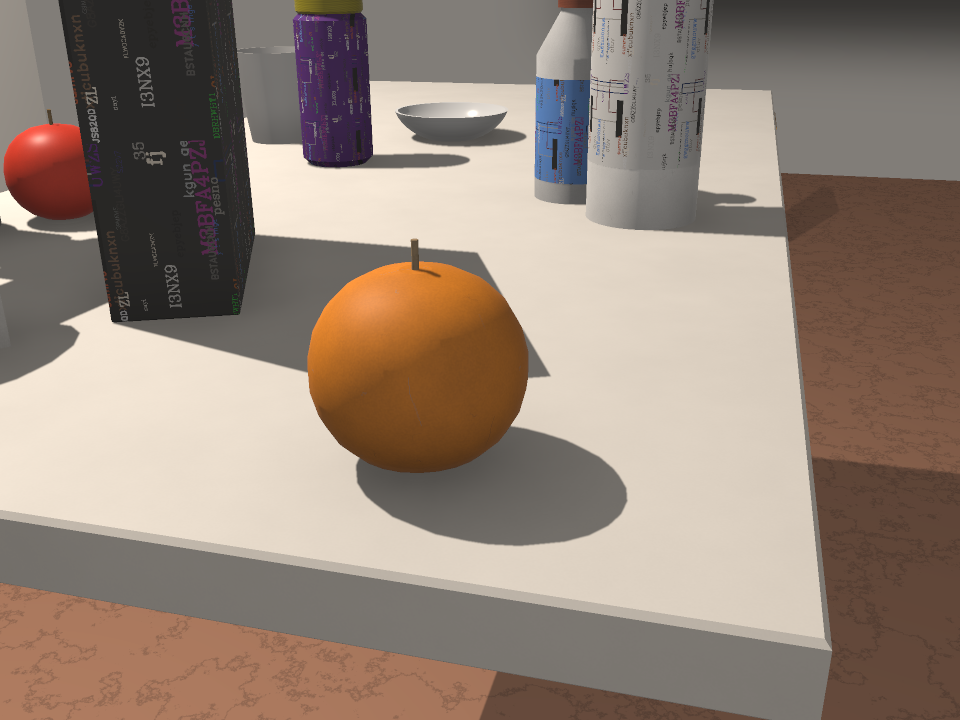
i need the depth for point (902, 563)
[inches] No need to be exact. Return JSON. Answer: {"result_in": 67}
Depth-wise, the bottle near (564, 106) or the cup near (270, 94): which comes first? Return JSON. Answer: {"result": "bottle"}
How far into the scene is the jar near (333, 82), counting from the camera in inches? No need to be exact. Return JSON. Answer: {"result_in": 32}
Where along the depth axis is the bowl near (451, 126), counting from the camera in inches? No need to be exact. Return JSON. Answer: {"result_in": 36}
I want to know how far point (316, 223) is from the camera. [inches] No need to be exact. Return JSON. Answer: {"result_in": 26}
